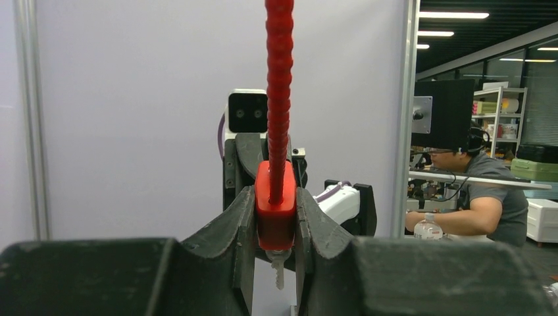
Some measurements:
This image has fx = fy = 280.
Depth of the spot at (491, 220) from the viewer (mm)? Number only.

1125

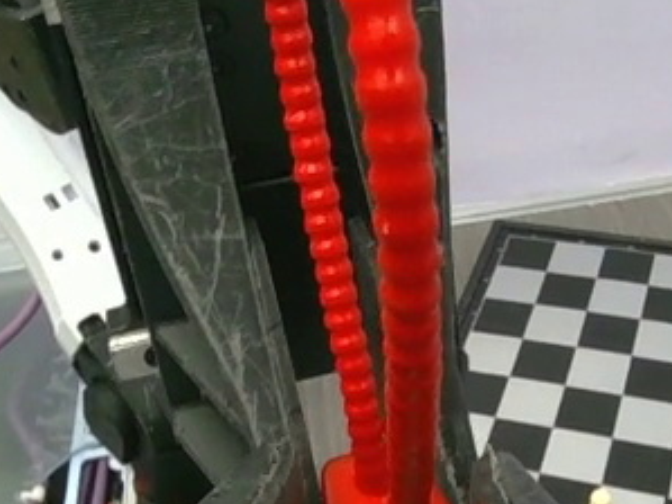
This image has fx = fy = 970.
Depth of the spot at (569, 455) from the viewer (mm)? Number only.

546

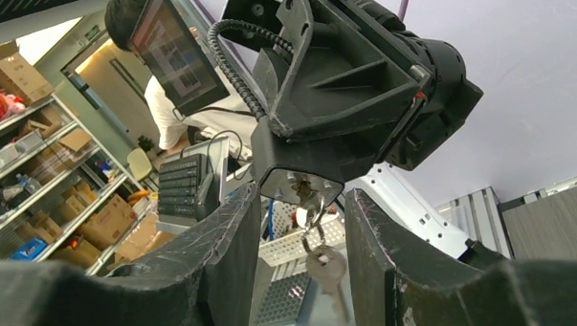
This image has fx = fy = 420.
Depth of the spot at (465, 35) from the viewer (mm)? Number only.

700

